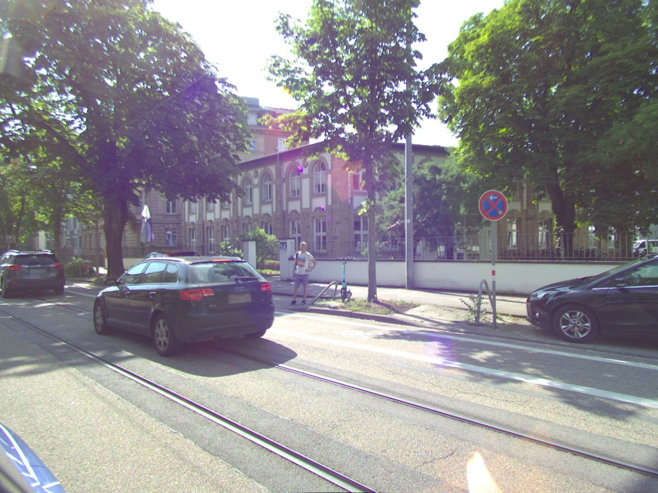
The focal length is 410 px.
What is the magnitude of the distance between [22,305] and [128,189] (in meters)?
11.8

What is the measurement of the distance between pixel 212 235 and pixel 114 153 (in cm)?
1306

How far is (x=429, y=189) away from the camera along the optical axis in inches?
777

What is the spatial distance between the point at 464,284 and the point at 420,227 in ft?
17.7

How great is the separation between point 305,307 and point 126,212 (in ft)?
57.0

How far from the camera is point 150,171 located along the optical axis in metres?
21.0

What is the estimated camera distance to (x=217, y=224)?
114ft

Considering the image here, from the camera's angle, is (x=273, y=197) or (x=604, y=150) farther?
(x=273, y=197)

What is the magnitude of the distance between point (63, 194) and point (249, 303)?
30.6 meters

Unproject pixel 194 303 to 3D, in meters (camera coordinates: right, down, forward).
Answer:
(-1.77, 0.74, 5.50)

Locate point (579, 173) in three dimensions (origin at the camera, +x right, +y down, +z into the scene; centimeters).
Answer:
(1098, -311, 1761)

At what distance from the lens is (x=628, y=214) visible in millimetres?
16203

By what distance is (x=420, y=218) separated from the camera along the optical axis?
1823 cm

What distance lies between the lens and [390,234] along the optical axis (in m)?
18.3

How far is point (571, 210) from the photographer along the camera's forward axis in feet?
66.3

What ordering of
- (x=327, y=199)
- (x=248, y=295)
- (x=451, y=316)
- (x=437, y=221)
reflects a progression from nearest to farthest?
1. (x=248, y=295)
2. (x=451, y=316)
3. (x=437, y=221)
4. (x=327, y=199)

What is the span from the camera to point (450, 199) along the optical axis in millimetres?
19260

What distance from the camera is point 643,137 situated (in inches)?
547

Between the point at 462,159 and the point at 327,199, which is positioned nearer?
the point at 462,159

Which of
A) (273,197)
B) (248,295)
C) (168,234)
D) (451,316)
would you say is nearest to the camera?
(248,295)

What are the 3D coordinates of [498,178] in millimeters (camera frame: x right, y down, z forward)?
(8150, -3197, 19397)

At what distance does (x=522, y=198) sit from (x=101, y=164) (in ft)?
88.6

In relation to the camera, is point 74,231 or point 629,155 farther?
point 74,231
